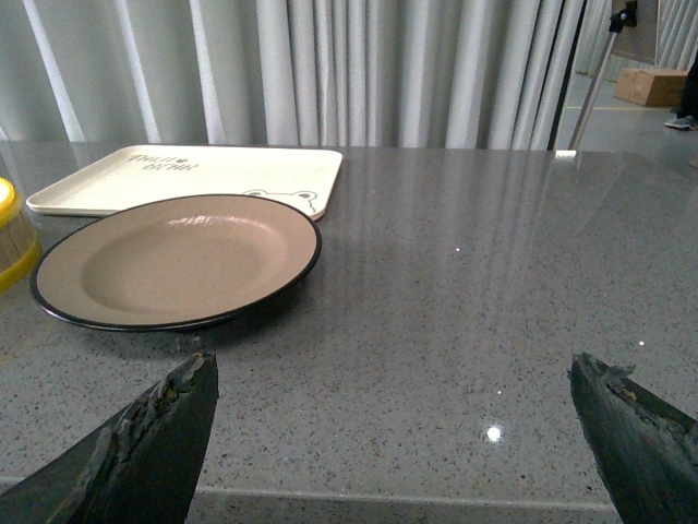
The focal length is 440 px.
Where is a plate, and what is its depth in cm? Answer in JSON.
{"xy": [175, 262], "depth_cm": 39.3}
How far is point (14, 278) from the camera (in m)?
0.40
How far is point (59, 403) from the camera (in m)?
0.28
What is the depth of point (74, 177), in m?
0.62
